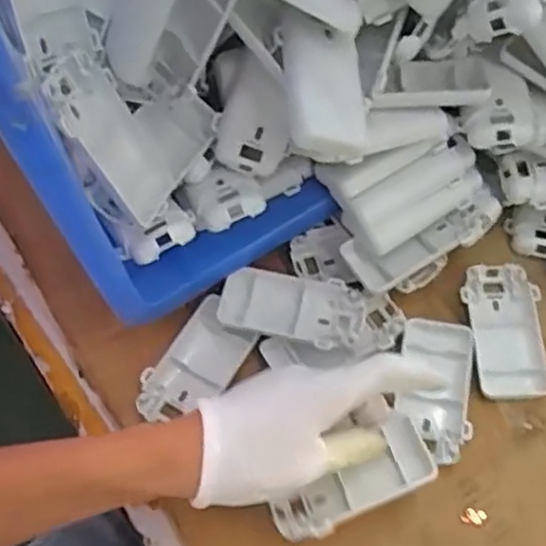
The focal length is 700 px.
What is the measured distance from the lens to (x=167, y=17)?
0.38m

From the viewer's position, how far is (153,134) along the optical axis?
0.44 m

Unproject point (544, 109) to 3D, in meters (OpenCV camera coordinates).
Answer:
(0.178, -0.106, 0.461)

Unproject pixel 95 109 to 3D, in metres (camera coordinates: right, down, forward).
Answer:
(-0.100, -0.092, 0.407)

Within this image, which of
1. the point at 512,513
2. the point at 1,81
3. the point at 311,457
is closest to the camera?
the point at 1,81

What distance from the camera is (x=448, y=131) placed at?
45.7 centimetres

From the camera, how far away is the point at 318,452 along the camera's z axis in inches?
14.66

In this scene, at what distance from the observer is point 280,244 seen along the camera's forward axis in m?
0.49

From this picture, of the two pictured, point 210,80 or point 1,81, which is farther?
point 210,80

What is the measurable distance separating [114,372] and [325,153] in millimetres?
204

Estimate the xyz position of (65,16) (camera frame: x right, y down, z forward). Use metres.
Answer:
(-0.112, -0.138, 0.393)

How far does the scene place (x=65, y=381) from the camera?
47.5 cm

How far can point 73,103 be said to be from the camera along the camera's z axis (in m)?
0.40

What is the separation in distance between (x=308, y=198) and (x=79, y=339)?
7.15 inches

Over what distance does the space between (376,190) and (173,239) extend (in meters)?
0.13

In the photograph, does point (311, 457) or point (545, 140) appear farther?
point (545, 140)

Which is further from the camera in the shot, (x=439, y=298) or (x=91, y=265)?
(x=439, y=298)

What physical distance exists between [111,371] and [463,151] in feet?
0.91

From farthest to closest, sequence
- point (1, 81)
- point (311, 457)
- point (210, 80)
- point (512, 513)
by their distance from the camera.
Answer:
point (210, 80)
point (512, 513)
point (311, 457)
point (1, 81)

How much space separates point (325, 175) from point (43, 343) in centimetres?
22.6

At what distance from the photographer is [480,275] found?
489 mm

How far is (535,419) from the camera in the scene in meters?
0.45

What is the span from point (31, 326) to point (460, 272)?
0.30 meters
